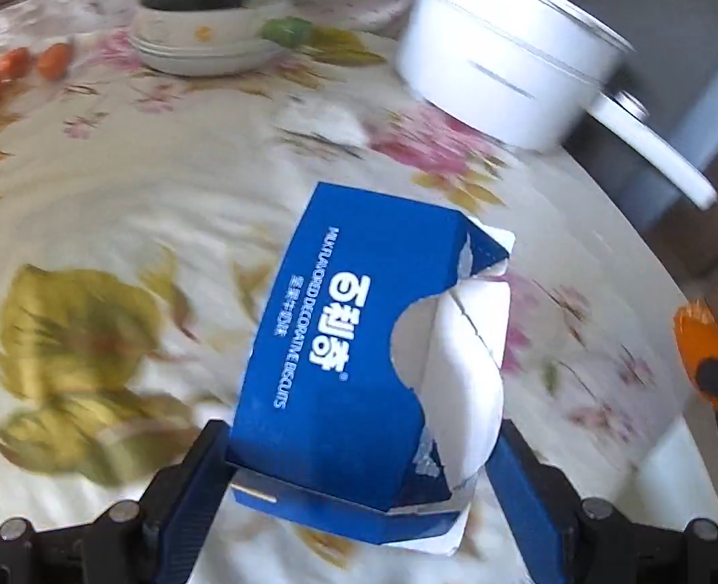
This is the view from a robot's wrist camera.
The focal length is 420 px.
Depth reading at point (433, 117)? (Unit: inches) Just the number. Answer: 15.6
Say the depth of point (2, 288). (Unit: inches) Just the number. Answer: 6.8
camera to point (385, 442) distance pls
(Unit: inches) Just the number. Answer: 3.7
For this image, is the camera closer to point (436, 211) or not, when compared with point (573, 193)? (Y/N) Answer: Y.
In three-dimensional space, how far apart are point (509, 339) and point (573, 193)? (Unit: inches) Just the number. Answer: 9.9
If you stretched a string from point (403, 479) straight to point (385, 442), how long would it be? (Unit: inches) Just the number. Answer: 0.4
For this image, is point (509, 339) less than 4 in away from the camera? (Y/N) Answer: N.
